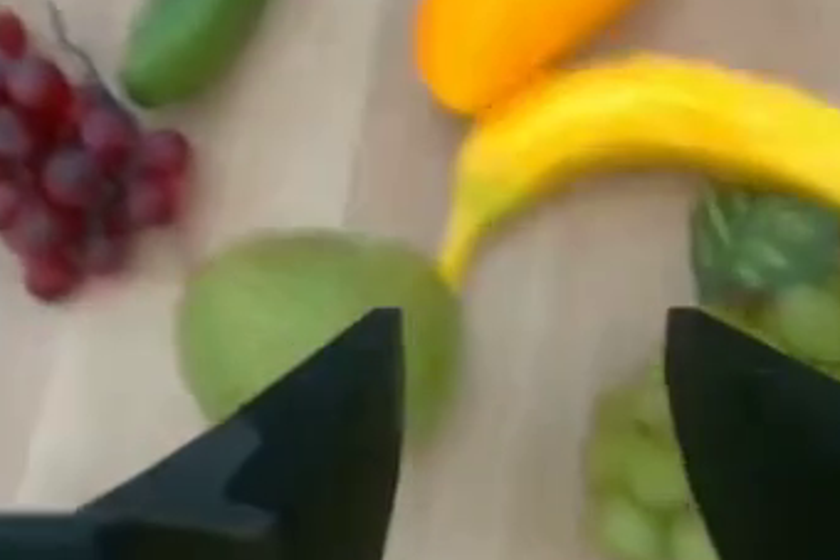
Question: Please report the distance between the fingertips and the cucumber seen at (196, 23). Use mm.
Answer: 214

Question: How far are the pincers' tips from the yellow banana in mm?
Answer: 161

